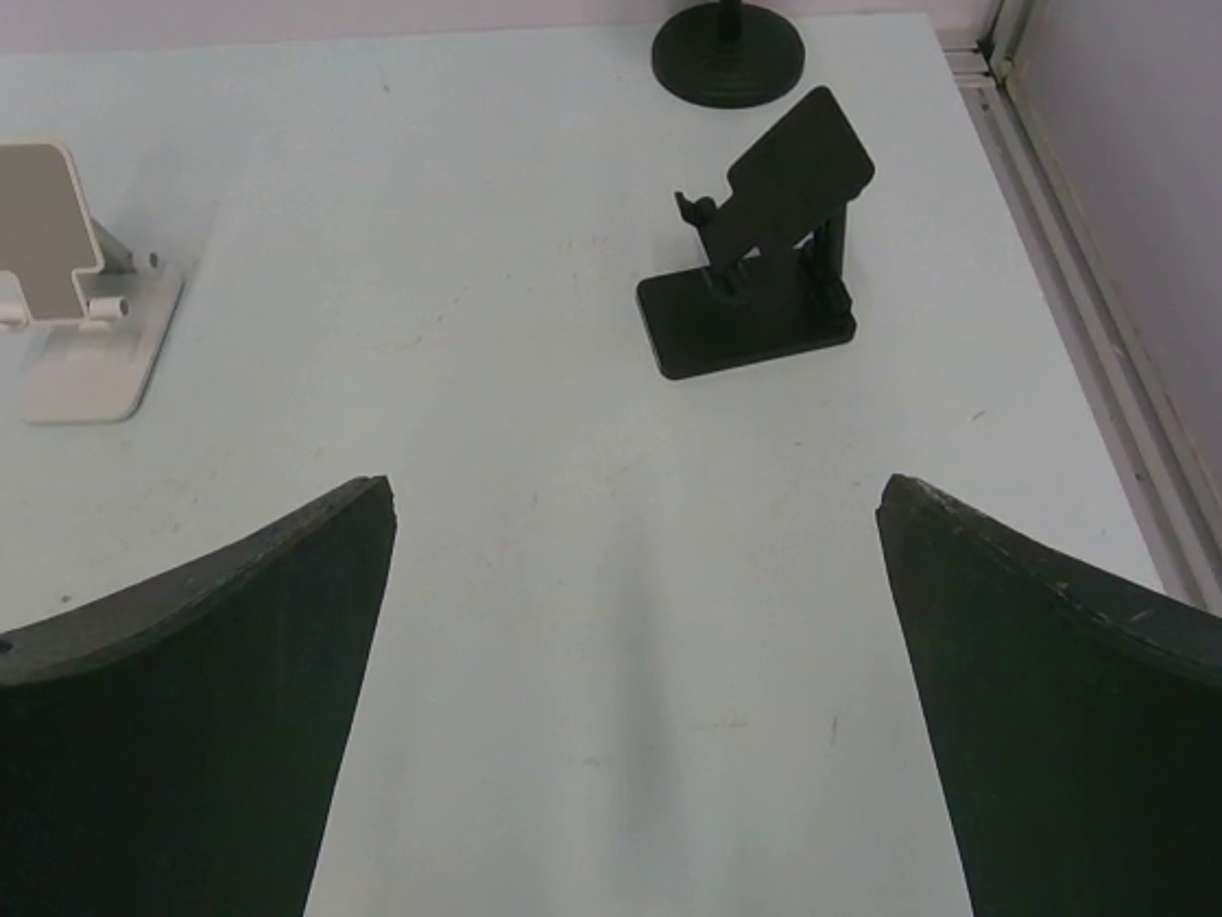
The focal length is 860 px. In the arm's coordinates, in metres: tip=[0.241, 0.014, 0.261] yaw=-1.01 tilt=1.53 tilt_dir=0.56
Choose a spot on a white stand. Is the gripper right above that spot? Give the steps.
White stand: pixel (99, 300)
Where the gripper would land: (662, 800)
Gap right in the picture ≈ -0.295 m
Gap up in the picture ≈ 0.232 m
Picture right, in the arm's axes = (cos(yaw), sin(yaw)) = (cos(-1.01), sin(-1.01)) = (0.532, -0.847)
Picture up, in the arm's axes = (-sin(yaw), cos(yaw)) = (0.847, 0.532)
Move = gap right × picture right + gap up × picture up = -0.295 × (0.532, -0.847) + 0.232 × (0.847, 0.532) = (0.040, 0.373) m
New position = tip + move = (0.241, 0.014) + (0.040, 0.373) = (0.281, 0.387) m
Length of the move = √(0.040² + 0.373²) = 0.375 m
Lined up (within 0.02 m)? 0.375 ≥ 0.02, so no
